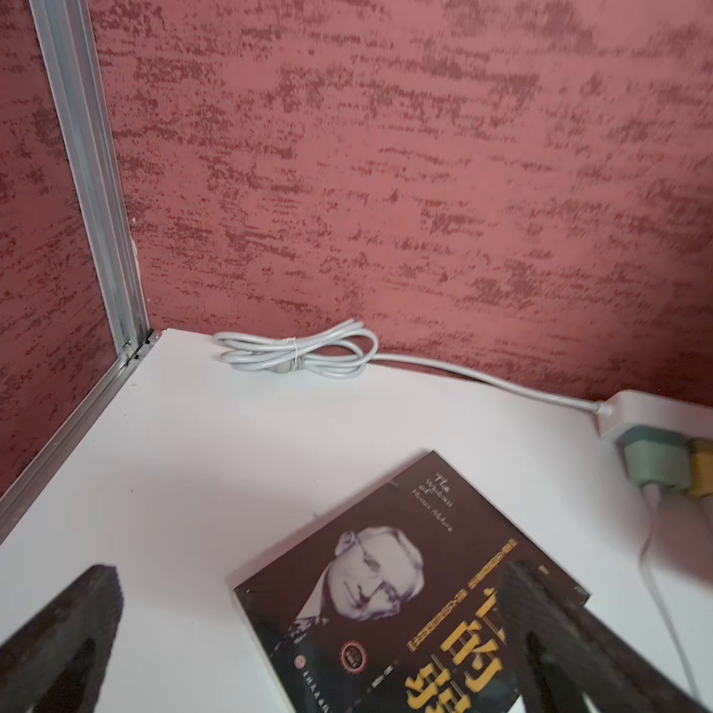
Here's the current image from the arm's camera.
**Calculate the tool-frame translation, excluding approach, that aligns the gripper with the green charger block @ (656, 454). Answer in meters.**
0.316 meters right / 0.154 meters down.

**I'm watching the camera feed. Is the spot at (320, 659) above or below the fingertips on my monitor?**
Below.

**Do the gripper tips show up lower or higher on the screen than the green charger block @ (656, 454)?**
Lower.

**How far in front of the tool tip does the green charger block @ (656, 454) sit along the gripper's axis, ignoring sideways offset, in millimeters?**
~223 millimeters.

